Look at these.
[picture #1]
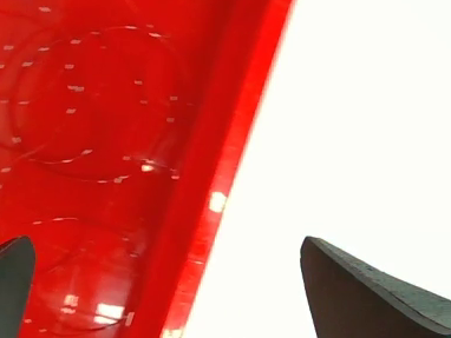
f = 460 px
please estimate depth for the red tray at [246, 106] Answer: approximately 0.249m
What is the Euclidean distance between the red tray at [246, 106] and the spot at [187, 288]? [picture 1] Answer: approximately 0.103m
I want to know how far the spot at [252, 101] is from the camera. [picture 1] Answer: approximately 0.250m
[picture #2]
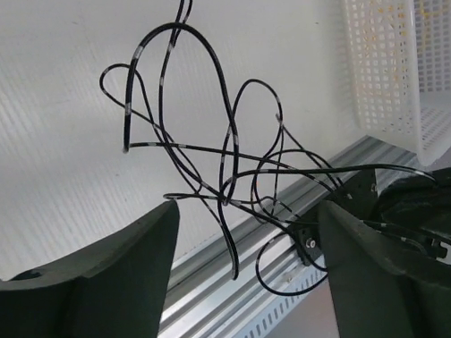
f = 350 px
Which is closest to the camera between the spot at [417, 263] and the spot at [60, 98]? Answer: the spot at [417, 263]
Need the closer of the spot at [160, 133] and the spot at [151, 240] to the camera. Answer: the spot at [151, 240]
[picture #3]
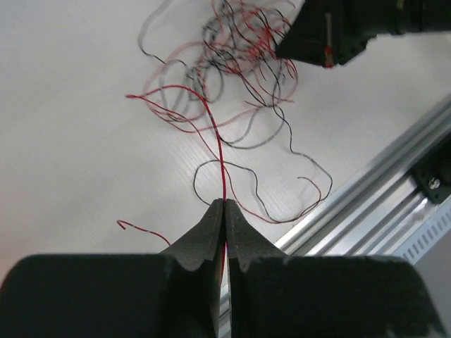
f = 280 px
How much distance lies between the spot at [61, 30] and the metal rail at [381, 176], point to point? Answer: approximately 0.459m
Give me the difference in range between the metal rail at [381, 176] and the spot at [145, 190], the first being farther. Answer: approximately 0.074m
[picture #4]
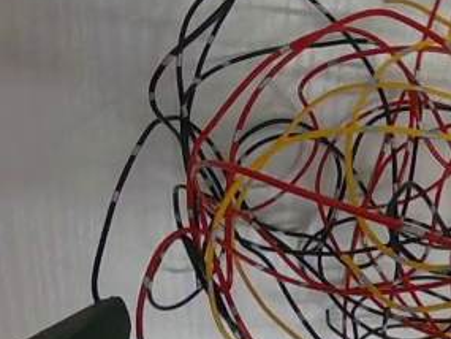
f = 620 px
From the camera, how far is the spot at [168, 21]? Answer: approximately 0.189m
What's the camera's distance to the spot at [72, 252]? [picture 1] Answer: approximately 0.306m
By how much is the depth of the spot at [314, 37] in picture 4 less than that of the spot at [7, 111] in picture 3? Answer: 0.110m
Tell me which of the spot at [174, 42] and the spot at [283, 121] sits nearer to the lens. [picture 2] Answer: the spot at [174, 42]
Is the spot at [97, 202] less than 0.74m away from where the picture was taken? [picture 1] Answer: yep
